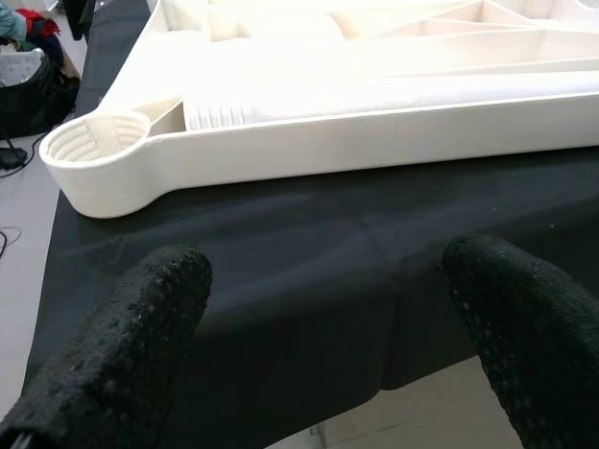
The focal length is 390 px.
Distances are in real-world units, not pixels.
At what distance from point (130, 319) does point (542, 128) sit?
24.2 centimetres

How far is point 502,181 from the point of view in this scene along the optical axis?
0.217 m

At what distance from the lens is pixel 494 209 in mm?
200

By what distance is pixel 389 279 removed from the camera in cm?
17.1

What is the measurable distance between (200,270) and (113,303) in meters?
0.028

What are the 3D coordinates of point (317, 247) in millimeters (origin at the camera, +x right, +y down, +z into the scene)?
(9, 11, 184)

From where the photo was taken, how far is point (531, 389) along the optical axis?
0.223ft

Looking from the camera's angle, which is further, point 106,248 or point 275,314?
point 106,248

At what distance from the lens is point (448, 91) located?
0.707ft

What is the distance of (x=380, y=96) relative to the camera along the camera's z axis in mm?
207

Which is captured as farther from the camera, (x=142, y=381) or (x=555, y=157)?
(x=555, y=157)

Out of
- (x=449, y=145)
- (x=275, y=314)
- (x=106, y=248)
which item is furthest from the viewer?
(x=449, y=145)

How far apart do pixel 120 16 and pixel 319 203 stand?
43.4cm

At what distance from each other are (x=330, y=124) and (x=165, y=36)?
0.248 meters

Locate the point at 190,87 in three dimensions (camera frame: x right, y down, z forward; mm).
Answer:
(-55, -69, 199)

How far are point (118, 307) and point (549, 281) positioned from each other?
0.248 feet

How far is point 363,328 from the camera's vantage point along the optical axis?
169 mm

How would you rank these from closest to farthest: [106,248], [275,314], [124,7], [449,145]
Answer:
[275,314] < [106,248] < [449,145] < [124,7]

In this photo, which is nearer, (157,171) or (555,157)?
(157,171)

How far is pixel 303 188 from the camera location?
8.50 inches

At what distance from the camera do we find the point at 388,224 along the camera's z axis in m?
0.194

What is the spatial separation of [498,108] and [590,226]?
7.7 centimetres

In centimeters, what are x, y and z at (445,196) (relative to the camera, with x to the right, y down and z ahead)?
(7.8, -1.5, 20.9)
